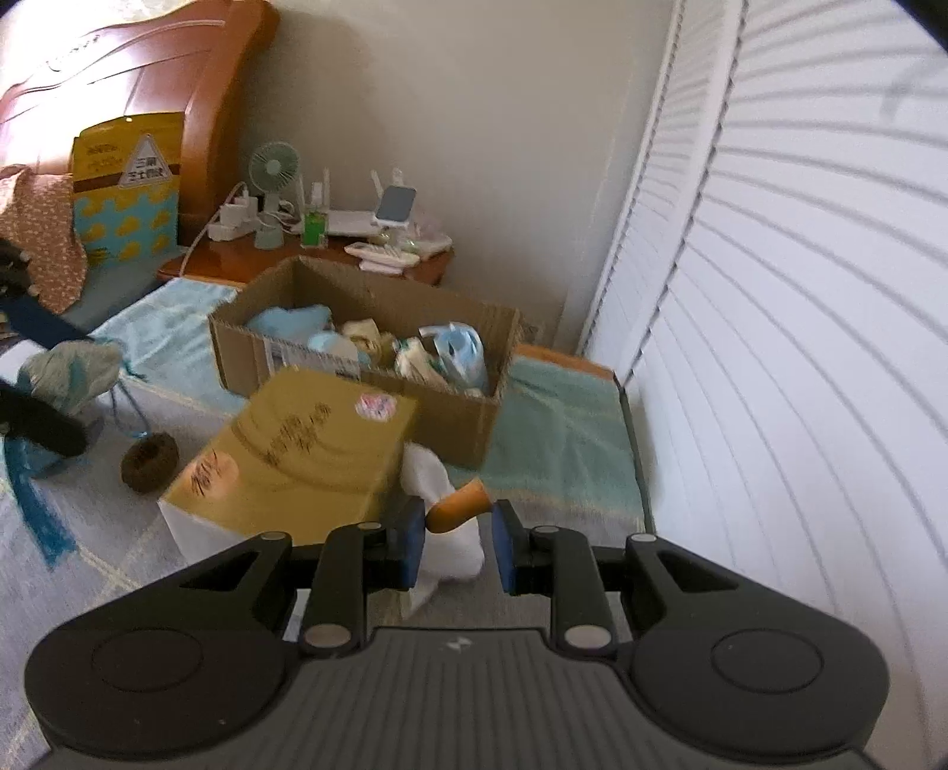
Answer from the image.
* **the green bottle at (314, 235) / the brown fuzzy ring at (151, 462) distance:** 64.6 cm
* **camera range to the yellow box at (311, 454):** 21.0 cm
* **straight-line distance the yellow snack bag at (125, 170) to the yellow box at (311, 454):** 84.8 cm
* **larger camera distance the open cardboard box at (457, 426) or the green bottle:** The green bottle
